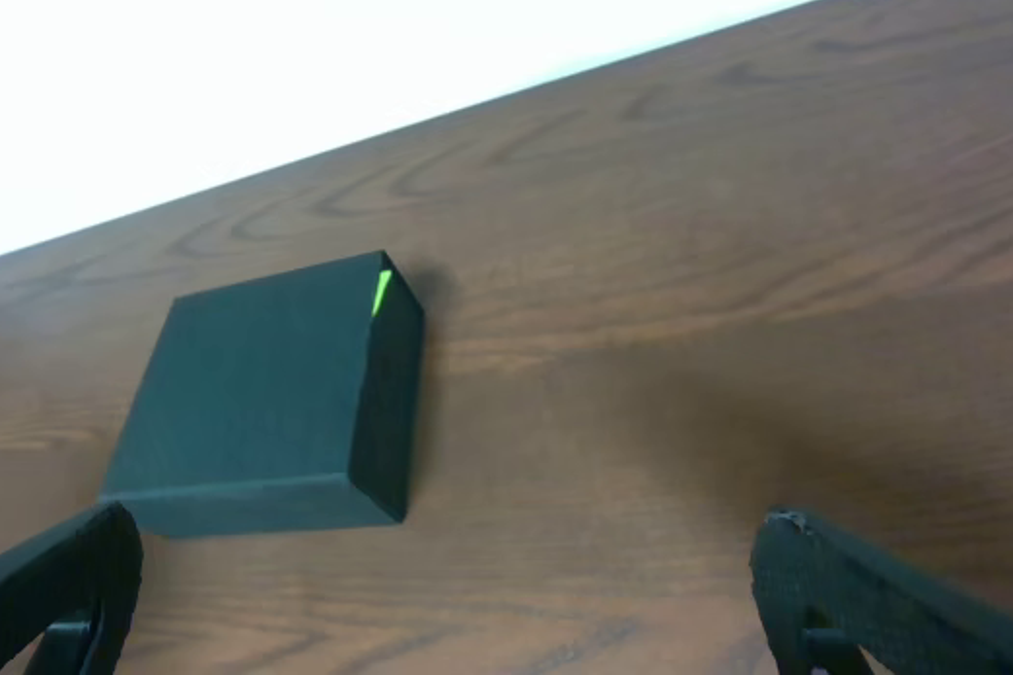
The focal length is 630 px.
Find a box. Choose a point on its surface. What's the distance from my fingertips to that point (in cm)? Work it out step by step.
Where the fingertips would meet: at (442, 554), depth ≈ 9.5 cm
Box: at (269, 425), depth ≈ 41.7 cm
Ahead = object depth - fingertip depth = 41.7 - 9.5 = 32.2 cm
Right of the fingertips ≈ -11.5 cm
Down from the fingertips ≈ 3.3 cm
Straight-line distance = √(ahead² + right² + down²) = √(32.2² + (-11.5)² + 3.3²) = 34.4 cm
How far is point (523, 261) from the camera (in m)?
0.530
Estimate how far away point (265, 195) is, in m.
0.745
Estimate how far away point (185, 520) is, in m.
0.452
